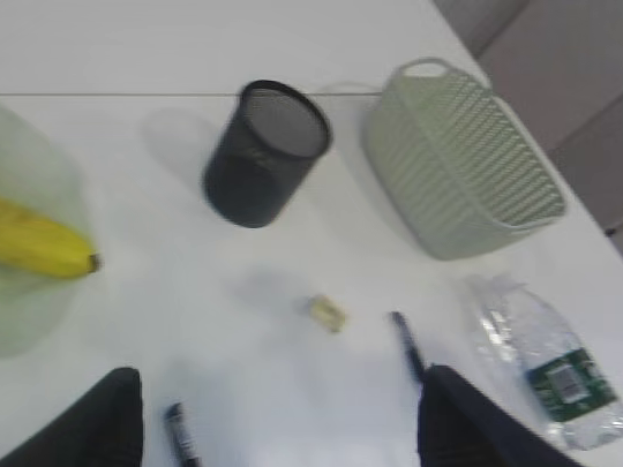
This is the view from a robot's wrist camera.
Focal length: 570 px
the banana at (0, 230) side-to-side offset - left by 172 millimeters
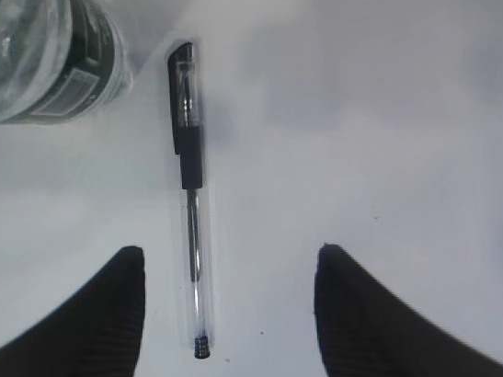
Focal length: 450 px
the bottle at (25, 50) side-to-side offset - left by 51 millimeters
